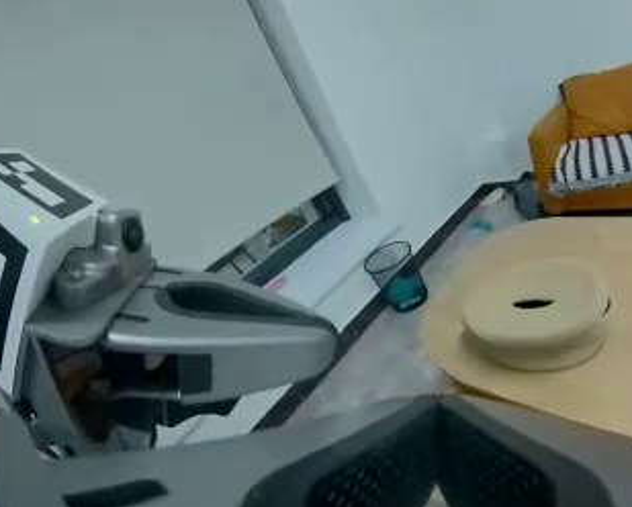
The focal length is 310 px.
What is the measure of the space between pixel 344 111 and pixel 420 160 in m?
0.504

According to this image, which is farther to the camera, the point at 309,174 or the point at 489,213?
the point at 489,213

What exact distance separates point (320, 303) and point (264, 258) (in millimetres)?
453

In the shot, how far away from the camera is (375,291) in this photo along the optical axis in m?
1.420

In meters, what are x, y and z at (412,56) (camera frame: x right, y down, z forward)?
(0.443, -1.075, 1.439)

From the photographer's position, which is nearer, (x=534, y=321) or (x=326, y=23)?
(x=534, y=321)

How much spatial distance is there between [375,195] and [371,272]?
36.4cm

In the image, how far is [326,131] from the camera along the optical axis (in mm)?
1358

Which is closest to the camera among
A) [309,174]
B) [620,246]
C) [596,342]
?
[596,342]

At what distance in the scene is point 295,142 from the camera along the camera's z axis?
4.432 ft

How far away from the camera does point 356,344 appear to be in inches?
53.67

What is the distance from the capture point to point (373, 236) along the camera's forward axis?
4.633ft

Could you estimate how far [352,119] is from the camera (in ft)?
4.316

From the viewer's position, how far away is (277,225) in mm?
1684

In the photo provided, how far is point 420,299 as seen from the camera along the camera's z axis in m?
1.329

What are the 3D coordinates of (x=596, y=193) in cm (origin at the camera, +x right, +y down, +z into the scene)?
(104.8, -24.5, 83.4)

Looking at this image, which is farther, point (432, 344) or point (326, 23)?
point (326, 23)

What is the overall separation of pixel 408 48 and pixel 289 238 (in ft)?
3.951

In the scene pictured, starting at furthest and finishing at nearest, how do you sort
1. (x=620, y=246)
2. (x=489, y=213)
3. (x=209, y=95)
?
(x=489, y=213)
(x=209, y=95)
(x=620, y=246)

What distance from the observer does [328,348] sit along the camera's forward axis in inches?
5.52

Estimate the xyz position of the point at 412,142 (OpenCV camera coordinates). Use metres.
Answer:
(0.467, -0.585, 1.485)

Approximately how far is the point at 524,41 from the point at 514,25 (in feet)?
0.359

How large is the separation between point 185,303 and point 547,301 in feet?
1.351
